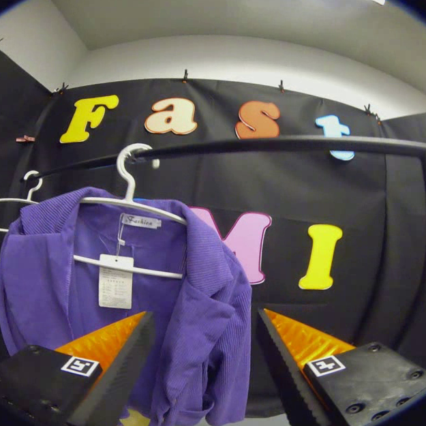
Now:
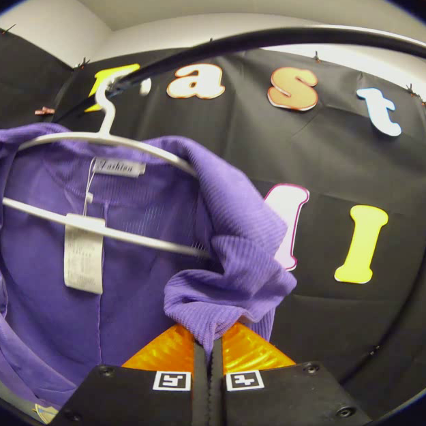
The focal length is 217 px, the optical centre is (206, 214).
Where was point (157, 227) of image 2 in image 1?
[169, 263]
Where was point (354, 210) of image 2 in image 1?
[311, 229]
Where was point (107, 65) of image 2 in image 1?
[86, 93]
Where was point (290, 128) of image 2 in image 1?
[255, 160]
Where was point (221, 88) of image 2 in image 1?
[194, 124]
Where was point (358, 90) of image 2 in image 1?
[316, 118]
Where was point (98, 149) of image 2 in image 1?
[125, 209]
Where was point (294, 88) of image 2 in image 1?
[258, 122]
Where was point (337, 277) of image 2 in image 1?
[301, 285]
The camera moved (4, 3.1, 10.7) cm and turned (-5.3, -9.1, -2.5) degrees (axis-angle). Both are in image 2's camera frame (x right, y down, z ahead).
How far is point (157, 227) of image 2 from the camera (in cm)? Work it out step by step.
Same point in image 1: (169, 263)
Lens distortion: too large to triangulate
Depth ≈ 18.8 cm
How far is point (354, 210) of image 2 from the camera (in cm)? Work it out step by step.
Same point in image 1: (311, 229)
Lens distortion: too large to triangulate
Depth ≈ 56.5 cm
